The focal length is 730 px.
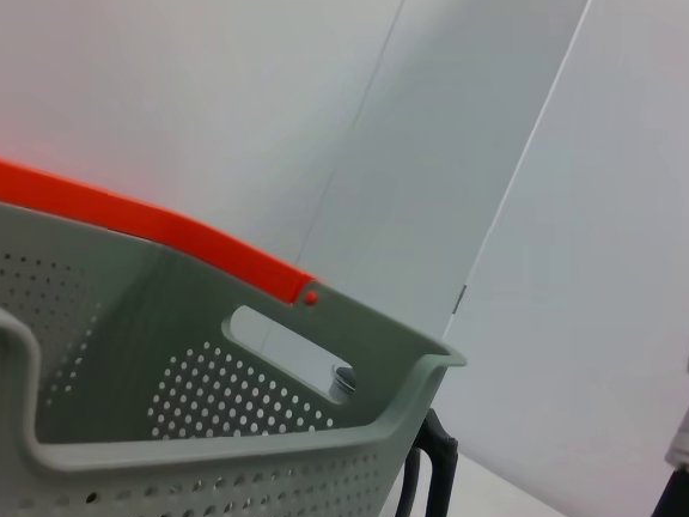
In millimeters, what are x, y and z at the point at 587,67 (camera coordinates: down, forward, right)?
(-243, 944, 309)

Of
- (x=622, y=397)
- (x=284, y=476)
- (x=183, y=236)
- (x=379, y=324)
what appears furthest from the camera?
(x=622, y=397)

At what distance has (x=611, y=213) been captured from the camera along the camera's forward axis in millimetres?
905

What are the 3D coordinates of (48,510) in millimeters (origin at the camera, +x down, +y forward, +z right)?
(67, 192, -78)

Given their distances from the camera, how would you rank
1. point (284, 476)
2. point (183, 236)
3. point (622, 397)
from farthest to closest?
point (622, 397)
point (183, 236)
point (284, 476)

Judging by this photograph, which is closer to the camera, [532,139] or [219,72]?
[219,72]

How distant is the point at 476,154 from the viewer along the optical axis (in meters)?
0.871

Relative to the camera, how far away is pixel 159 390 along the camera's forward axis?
50.2 cm

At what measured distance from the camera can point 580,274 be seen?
0.916m

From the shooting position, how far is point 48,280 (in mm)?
453

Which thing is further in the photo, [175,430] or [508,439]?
[508,439]

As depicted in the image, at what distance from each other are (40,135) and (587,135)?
27.54 inches

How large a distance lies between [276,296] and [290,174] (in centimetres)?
17.5

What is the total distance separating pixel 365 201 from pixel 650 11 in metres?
0.465

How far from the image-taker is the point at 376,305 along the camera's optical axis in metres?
0.825

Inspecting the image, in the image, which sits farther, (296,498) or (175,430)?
(175,430)

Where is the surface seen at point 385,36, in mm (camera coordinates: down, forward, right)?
(-198, 656, 37)

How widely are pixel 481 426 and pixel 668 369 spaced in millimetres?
242

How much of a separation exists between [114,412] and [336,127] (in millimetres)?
308

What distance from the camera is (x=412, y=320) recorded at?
907 mm

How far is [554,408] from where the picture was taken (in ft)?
2.997

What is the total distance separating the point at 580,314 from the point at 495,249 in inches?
5.52

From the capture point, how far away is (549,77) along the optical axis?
947mm
